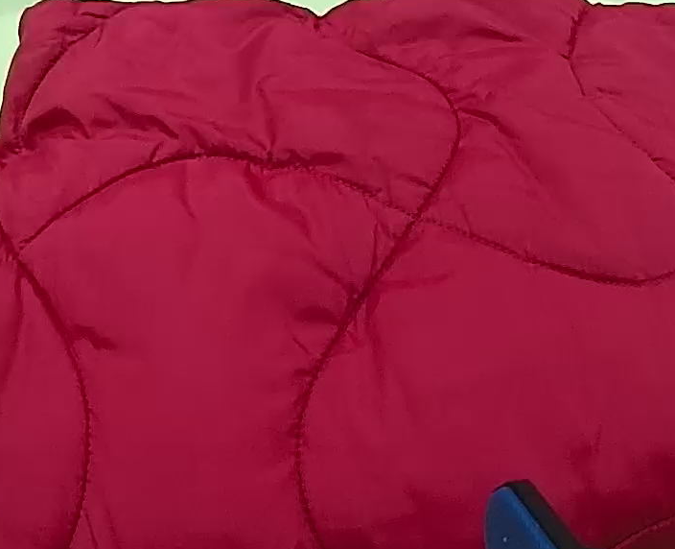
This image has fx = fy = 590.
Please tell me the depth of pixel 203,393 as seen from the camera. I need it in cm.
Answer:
15.6 cm
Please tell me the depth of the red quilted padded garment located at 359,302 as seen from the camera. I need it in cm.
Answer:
17.5 cm
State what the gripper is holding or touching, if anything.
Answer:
The gripper isn't visibly holding anything; only one blue and black tip shows, in front of the red fabric, and it's unclear whether it touches it.
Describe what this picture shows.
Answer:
A red quilted padded fabric with curving stitched seams fills most of the view, with a pale surface behind its top edge and a blue and black gripper tip at the bottom right.
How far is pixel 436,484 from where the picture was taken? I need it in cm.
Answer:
14.3 cm
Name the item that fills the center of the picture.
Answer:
red quilted padded fabric
